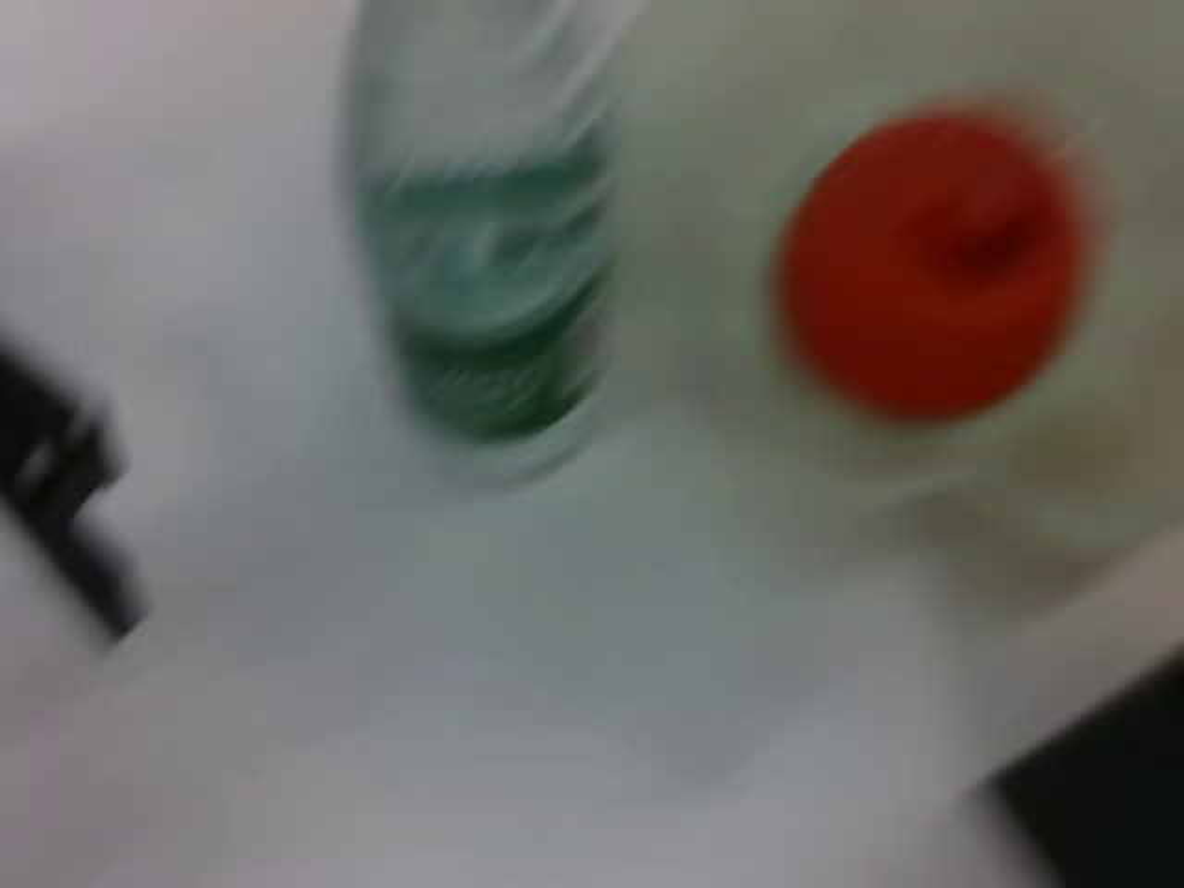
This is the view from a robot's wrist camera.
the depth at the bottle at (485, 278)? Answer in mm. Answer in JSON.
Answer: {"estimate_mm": 238}
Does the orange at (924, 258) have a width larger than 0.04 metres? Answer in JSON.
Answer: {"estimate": true}
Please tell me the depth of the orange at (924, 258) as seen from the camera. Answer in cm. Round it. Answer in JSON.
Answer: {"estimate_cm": 29}
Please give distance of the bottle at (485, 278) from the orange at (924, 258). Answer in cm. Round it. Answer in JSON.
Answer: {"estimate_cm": 12}
